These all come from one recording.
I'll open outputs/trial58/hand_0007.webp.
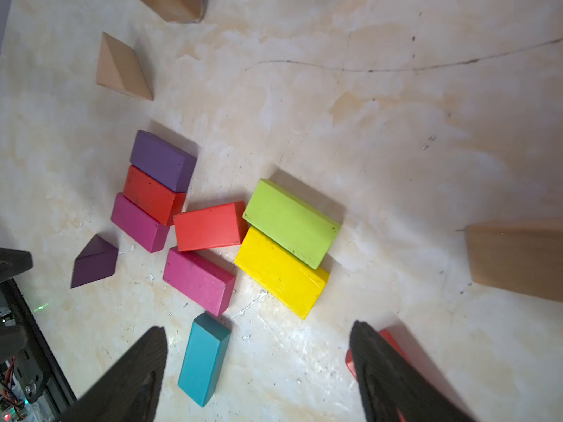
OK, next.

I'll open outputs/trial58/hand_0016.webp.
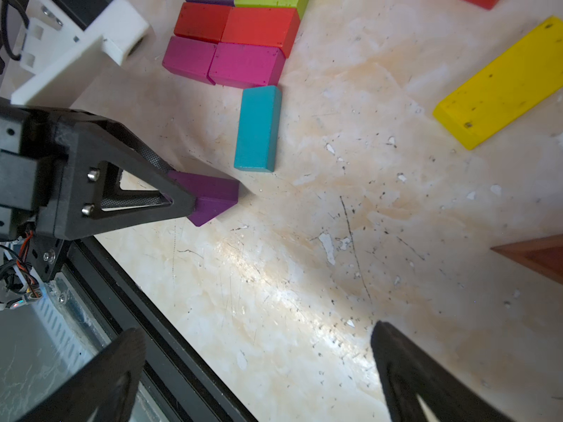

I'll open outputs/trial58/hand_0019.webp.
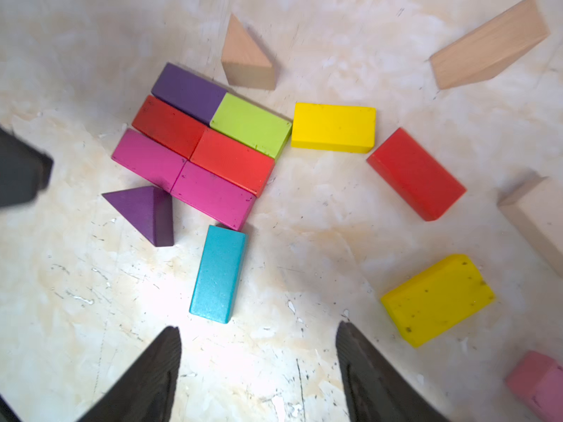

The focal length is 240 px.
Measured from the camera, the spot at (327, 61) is twenty-one centimetres away.
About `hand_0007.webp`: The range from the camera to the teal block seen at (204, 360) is nineteen centimetres.
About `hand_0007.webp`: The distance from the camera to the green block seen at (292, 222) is sixteen centimetres.
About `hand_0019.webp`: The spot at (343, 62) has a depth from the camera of twenty-one centimetres.
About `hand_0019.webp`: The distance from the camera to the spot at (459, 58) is nineteen centimetres.
